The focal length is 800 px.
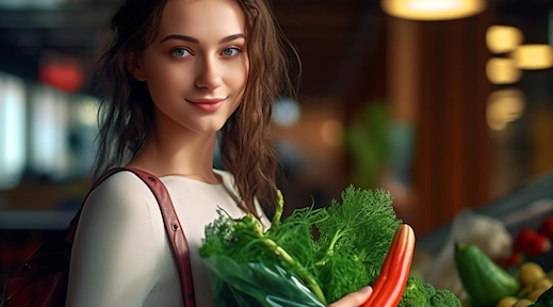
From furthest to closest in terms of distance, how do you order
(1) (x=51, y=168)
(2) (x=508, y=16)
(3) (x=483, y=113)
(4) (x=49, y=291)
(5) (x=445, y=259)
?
1. (1) (x=51, y=168)
2. (2) (x=508, y=16)
3. (3) (x=483, y=113)
4. (5) (x=445, y=259)
5. (4) (x=49, y=291)

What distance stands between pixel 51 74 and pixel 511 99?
7785 mm

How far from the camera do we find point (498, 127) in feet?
45.3

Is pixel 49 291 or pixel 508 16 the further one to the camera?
pixel 508 16

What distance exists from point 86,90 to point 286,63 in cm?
1486

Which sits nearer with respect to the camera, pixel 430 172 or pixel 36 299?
pixel 36 299

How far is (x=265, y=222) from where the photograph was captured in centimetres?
159

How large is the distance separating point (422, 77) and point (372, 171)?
1.83m

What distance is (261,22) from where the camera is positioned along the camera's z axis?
4.62ft

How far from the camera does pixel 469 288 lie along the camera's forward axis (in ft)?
6.92

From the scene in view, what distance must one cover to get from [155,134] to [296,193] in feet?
64.9

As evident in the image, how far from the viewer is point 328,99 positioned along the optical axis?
117ft

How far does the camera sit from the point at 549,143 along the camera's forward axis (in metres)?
13.6

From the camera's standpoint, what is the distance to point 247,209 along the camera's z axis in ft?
5.02

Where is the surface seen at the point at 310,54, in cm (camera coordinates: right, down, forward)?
(85, -246, 2000)

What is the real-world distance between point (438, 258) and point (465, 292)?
0.37 meters

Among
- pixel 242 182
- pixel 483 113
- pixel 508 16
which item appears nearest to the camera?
pixel 242 182

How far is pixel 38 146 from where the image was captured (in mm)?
16781

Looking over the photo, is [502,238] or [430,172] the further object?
[430,172]

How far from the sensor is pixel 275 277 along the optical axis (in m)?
1.10

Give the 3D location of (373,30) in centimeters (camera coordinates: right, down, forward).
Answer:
(185, -234, 1530)

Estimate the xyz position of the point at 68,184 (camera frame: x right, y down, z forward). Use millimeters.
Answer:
(-3676, 557, 14104)

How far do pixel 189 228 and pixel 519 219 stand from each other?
1981mm
